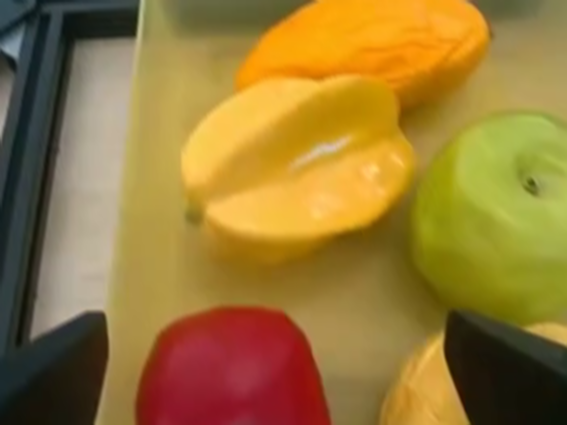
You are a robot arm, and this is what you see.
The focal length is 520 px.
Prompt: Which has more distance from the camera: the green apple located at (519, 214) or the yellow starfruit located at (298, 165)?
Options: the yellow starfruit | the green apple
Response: the yellow starfruit

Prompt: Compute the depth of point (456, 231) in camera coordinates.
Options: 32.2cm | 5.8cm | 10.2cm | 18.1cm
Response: 18.1cm

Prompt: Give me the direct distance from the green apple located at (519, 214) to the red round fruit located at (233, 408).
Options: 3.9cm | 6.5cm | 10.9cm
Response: 10.9cm

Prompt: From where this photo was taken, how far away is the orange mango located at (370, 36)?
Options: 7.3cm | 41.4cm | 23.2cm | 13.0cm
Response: 23.2cm

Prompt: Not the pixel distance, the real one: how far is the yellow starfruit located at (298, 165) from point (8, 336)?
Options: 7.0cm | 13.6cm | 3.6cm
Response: 13.6cm

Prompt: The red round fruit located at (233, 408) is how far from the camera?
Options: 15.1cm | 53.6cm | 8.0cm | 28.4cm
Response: 15.1cm

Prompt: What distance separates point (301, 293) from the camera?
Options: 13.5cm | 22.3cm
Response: 22.3cm

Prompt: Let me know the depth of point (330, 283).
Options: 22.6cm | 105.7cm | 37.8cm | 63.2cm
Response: 22.6cm

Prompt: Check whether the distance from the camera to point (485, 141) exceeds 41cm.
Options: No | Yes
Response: No

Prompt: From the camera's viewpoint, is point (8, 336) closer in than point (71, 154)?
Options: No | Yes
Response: Yes

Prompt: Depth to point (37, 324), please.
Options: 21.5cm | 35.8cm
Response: 21.5cm

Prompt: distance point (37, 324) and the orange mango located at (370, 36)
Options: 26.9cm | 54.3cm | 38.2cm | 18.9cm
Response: 18.9cm

